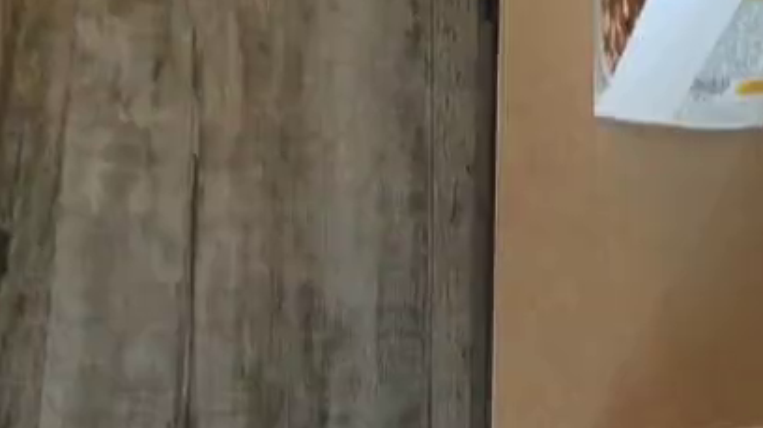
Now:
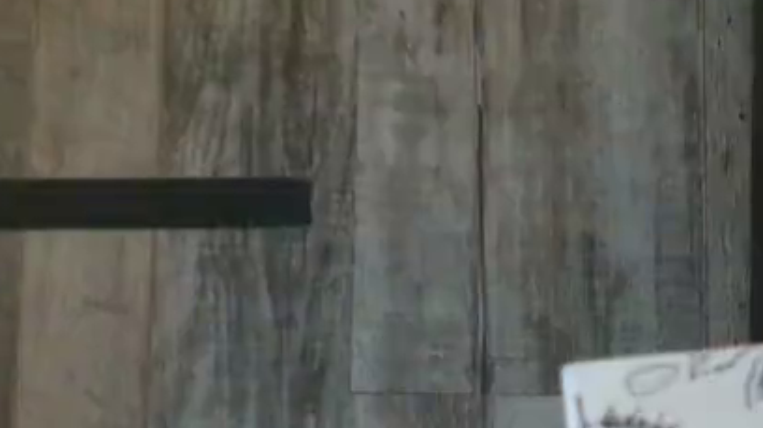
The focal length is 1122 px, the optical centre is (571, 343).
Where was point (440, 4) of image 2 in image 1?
[158, 58]
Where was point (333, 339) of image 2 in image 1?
[23, 392]
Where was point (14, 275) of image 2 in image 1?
out of view
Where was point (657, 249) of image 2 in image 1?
[379, 301]
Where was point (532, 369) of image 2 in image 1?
[239, 422]
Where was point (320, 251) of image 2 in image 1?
[14, 301]
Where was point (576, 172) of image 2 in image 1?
[296, 224]
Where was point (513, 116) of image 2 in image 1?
[231, 168]
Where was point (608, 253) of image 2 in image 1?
[328, 304]
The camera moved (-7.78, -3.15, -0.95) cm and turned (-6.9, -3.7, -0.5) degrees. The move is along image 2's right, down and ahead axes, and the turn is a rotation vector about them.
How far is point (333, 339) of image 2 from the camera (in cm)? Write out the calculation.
In image 1: (23, 392)
Lens distortion: small
Corrected for the turn = (23, 392) rotated by (6.9, 3.7, 0.5) degrees = (109, 253)
Disparity in x = 109 − 333 = -224 px
Pixels from centre = 109 − 571 = -462 px
Depth = (focal length × move right − pixels from centre × move ahead) ÷ disparity = (1122 × (-7.78) − (-462) × (-0.95)) ÷ (-224) = (-8729.16 − 438.9) ÷ (-224) = -9168.06 ÷ (-224) = 40.9 cm
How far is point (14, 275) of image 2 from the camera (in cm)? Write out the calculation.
In image 1: out of view, so can't triangulate
Depth ≈ 41.2 cm
